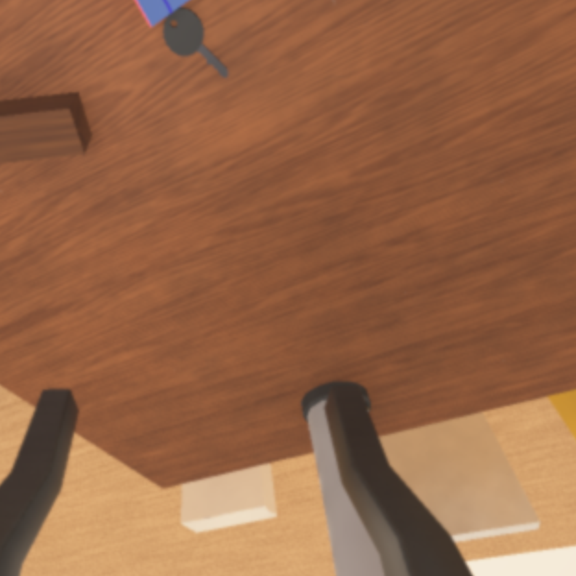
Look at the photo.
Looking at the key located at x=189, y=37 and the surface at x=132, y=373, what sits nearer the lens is the key located at x=189, y=37.
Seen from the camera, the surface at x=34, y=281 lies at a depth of 37.3cm.
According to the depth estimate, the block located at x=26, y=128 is 25.7cm from the camera.
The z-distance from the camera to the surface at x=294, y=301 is 44.6cm.
